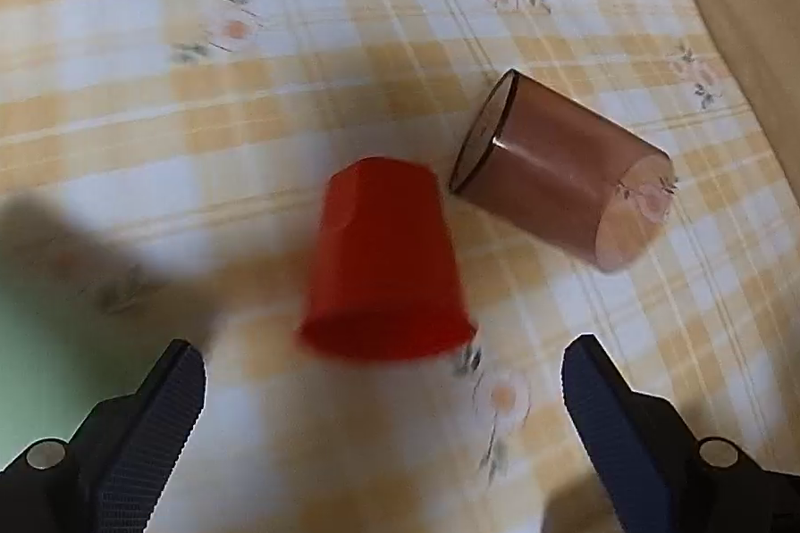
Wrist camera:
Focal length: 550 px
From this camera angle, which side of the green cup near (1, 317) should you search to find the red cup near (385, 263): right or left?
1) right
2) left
1
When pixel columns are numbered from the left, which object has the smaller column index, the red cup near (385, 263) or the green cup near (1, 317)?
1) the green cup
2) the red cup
1
